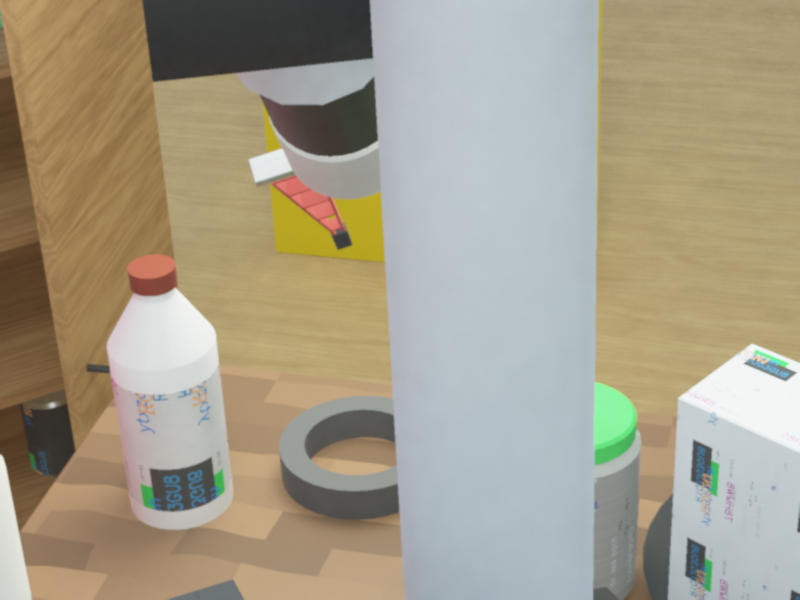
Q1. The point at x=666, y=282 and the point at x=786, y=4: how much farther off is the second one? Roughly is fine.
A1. 1.0 m

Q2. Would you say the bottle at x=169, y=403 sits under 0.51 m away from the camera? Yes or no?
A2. no

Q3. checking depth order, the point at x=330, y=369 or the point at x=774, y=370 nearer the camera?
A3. the point at x=774, y=370

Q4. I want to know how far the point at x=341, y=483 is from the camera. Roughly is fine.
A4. 1.1 m

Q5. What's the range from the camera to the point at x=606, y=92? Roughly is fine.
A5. 3.6 m

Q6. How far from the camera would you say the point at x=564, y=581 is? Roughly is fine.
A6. 0.7 m

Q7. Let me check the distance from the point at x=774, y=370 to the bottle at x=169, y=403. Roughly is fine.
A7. 0.4 m

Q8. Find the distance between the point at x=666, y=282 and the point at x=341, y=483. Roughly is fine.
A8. 1.8 m

